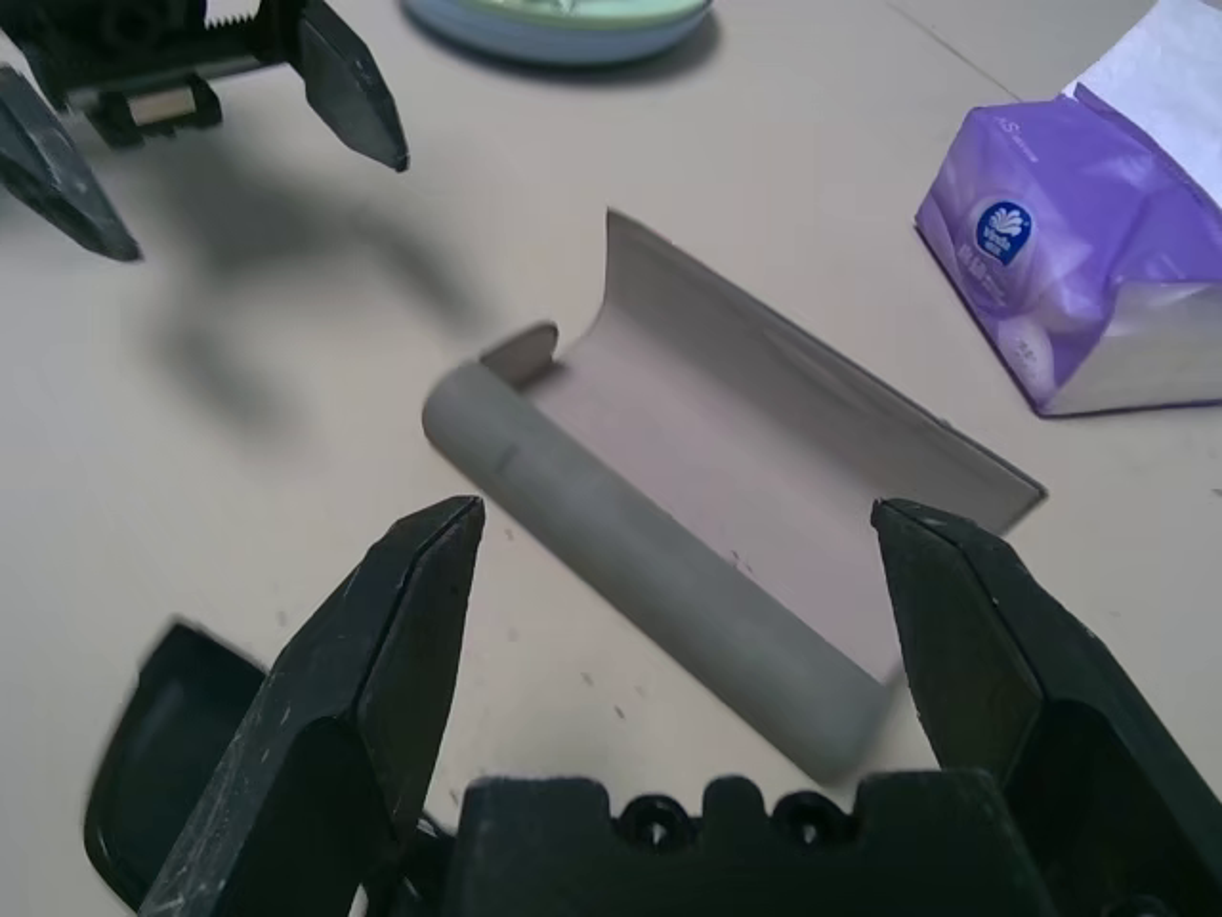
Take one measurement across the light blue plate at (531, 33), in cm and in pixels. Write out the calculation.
Real span: about 13.2 cm
Edge pixels: (438, 33), (690, 33)
Apparent span = 690 - 438 = 252 px
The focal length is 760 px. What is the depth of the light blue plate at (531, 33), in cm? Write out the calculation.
Depth = focal length * real span / apparent span = 760 * 13.2 / 252 = 39.8 cm
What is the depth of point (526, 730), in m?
0.188
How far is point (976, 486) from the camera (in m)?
0.202
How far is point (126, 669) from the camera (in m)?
0.184
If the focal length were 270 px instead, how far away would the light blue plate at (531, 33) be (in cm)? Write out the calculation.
Depth = focal length * real span / apparent span = 270 * 13.2 / 252 = 14.1 cm
